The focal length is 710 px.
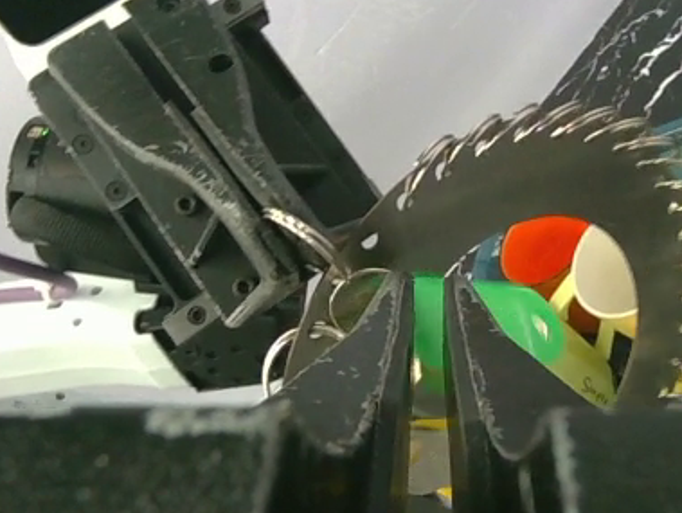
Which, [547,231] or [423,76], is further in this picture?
[423,76]

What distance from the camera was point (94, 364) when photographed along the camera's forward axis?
37.1 centimetres

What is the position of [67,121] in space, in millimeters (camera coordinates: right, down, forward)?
(-80, -40, 218)

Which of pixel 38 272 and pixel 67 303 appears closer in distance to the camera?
pixel 38 272

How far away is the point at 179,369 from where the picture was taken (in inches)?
14.08

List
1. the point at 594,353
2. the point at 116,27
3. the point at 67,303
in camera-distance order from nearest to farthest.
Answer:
the point at 116,27 → the point at 67,303 → the point at 594,353

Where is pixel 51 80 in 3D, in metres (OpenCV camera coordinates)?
(-0.085, -0.053, 0.217)

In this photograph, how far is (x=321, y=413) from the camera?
8.2cm

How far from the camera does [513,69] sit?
801mm

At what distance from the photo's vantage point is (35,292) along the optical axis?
1.261 feet

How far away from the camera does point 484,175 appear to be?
167mm

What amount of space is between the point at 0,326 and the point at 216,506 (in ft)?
1.261

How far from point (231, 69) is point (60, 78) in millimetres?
50

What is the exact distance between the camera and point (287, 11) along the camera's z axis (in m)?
0.702

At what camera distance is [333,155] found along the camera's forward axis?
0.224 m

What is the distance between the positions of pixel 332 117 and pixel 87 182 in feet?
1.628

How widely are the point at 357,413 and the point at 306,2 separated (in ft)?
2.234

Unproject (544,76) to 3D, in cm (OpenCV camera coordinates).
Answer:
(23.9, -21.2, 79.8)

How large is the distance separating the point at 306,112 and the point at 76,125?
0.068 metres

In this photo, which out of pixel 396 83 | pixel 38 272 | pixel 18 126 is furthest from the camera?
pixel 396 83

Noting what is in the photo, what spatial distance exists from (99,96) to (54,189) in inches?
3.97

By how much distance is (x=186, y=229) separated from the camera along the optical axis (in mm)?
205

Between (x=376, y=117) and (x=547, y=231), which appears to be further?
(x=376, y=117)
